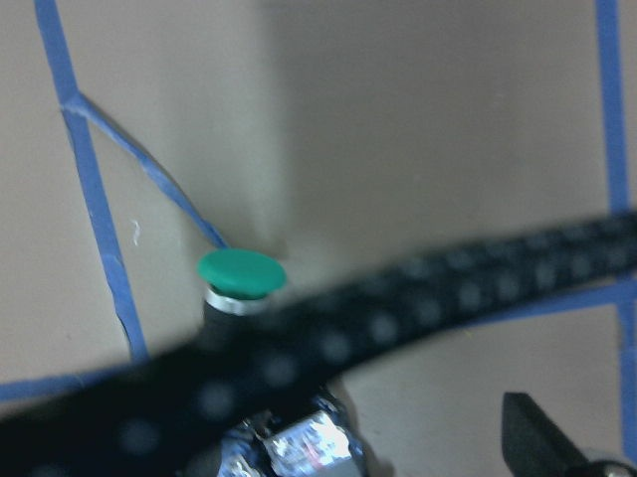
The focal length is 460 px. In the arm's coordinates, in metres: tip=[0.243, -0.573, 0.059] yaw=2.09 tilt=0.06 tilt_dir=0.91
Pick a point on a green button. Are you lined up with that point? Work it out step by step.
Green button: at (242, 273)
Going straight down, the gripper lands at: (343, 332)
Gap right in the picture ~ -0.044 m
Gap up in the picture ~ 0.038 m
Picture right, in the arm's axes = (cos(yaw), sin(yaw)) = (cos(2.09), sin(2.09)) = (-0.496, 0.868)
Picture up, in the arm's axes = (-sin(yaw), cos(yaw)) = (-0.868, -0.496)
Move = gap right * picture right + gap up * picture up = -0.044 * (-0.496, 0.868) + 0.038 * (-0.868, -0.496) = (-0.011, -0.057) m
New position = tip + move = (0.243, -0.573) + (-0.011, -0.057) = (0.232, -0.630) m
Length of the move = sqrt((-0.011)**2 + (-0.057)**2) = 0.058 m
Lined up (within 0.02 m)? 0.058 >= 0.02, so no
